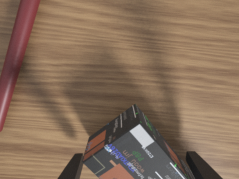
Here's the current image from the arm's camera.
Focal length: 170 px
1. the depth at the pen at (x=14, y=59) in centimetres? Answer in a sentence.
I'd estimate 10.2 cm.
2. Report the depth value at the box at (x=134, y=153). Answer in centimetres. Answer in a sentence.
I'd say 10.0 cm.
3. What's the range from the camera to the spot at pixel (x=50, y=110) in centimetres? Tell me briefly.
Roughly 12.2 cm.
4. Tell me if the spot at pixel (x=73, y=140) is nearer to the camera than 6 cm. Reply YES or NO.
NO
